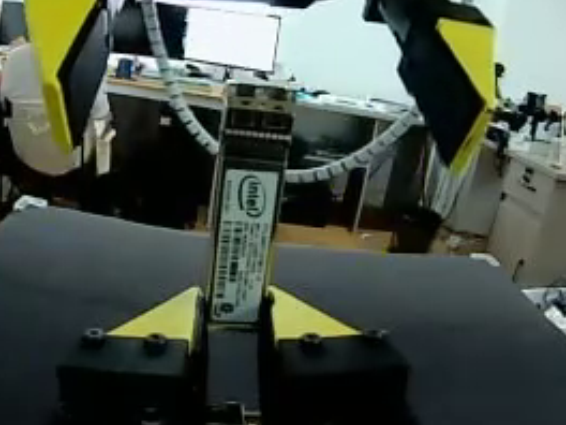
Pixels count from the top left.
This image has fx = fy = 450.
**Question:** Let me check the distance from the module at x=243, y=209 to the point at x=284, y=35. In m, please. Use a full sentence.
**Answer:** The real-world distance between the module at x=243, y=209 and the point at x=284, y=35 is approximately 2.780 m.

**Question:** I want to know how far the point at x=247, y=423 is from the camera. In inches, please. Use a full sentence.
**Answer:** In this image, the depth of the point at x=247, y=423 is roughly 5.1 in.

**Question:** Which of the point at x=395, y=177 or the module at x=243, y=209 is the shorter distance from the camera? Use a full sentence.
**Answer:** When the point at x=395, y=177 and the module at x=243, y=209 are compared by distance to the camera, the closer is the module at x=243, y=209.

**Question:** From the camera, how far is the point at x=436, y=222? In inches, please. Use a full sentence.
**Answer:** The point at x=436, y=222 is at a depth of 93.5 in.

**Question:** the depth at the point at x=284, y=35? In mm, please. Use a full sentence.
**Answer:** Seen from the camera, the point at x=284, y=35 lies at a depth of 2655 mm.

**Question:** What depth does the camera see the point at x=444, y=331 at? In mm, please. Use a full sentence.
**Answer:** The estimated depth of the point at x=444, y=331 from the camera is 459 mm.

